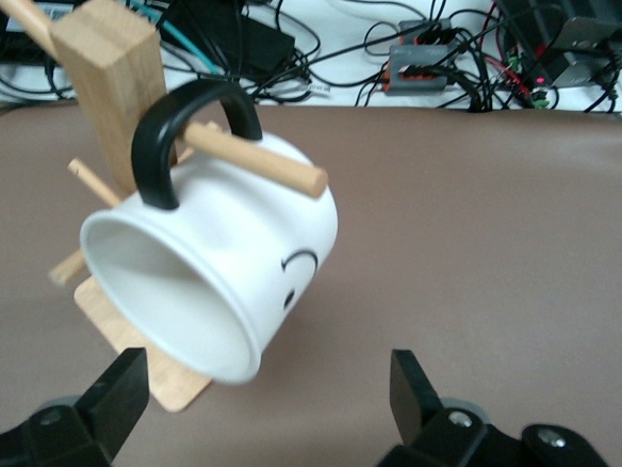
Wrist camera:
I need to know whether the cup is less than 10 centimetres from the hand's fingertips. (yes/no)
Yes.
